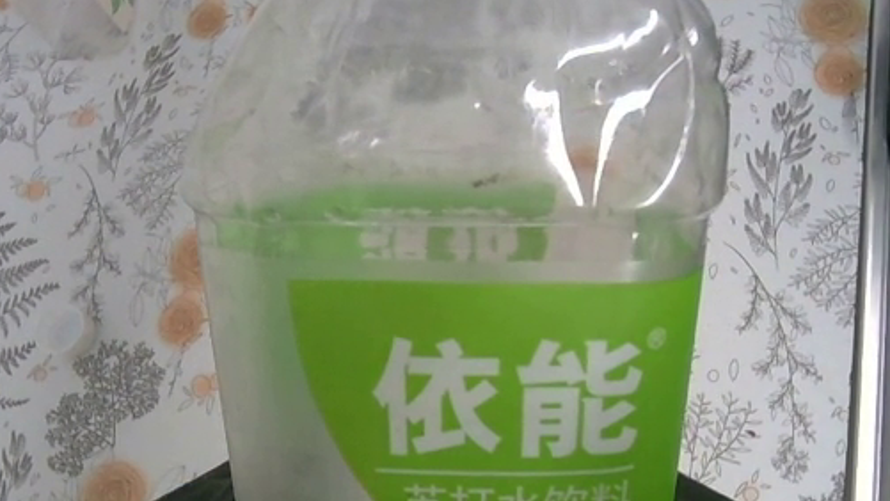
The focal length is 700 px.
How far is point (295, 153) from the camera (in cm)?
6.5
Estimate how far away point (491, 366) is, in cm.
6.5
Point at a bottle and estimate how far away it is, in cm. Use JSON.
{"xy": [455, 182], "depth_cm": 6.1}
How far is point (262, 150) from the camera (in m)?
0.067
